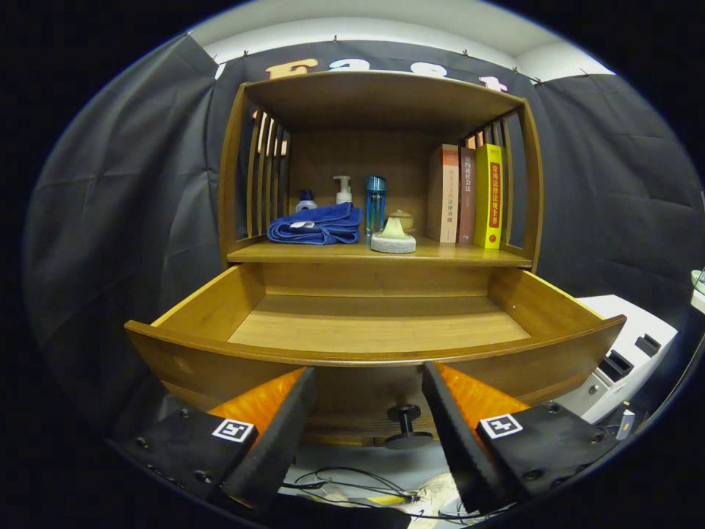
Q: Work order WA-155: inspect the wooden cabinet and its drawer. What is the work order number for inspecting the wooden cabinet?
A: WA-155
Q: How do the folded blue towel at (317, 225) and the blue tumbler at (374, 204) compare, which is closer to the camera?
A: The folded blue towel
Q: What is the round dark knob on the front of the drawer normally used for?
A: Pulling the drawer open
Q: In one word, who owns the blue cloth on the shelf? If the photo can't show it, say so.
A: Unknown
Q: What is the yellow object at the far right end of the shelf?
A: It is a thick yellow book standing upright.
